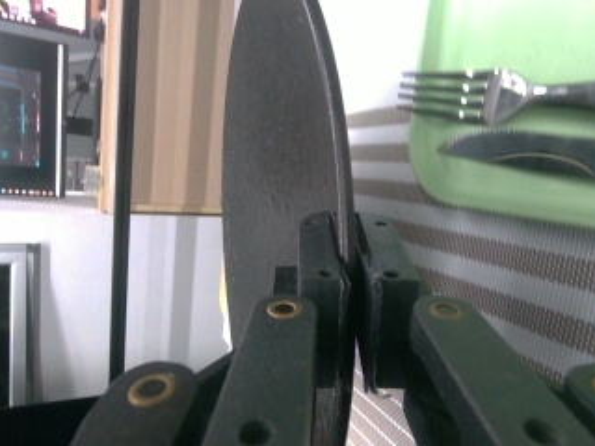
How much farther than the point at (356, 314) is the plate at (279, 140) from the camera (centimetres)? 8 centimeters
